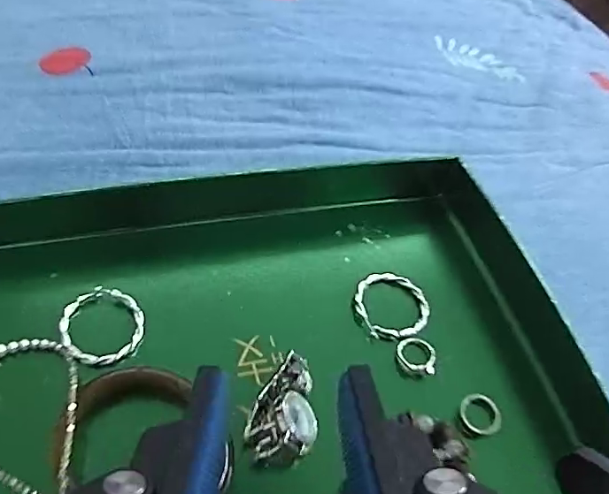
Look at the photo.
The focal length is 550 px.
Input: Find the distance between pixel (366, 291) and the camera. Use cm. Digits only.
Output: 28.1
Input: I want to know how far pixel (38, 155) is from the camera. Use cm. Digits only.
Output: 30.9
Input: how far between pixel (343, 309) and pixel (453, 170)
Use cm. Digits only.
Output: 11.5
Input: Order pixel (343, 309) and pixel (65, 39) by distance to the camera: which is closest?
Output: pixel (343, 309)
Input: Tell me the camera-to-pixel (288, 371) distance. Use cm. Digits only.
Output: 23.2
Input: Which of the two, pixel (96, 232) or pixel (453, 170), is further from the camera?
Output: pixel (453, 170)
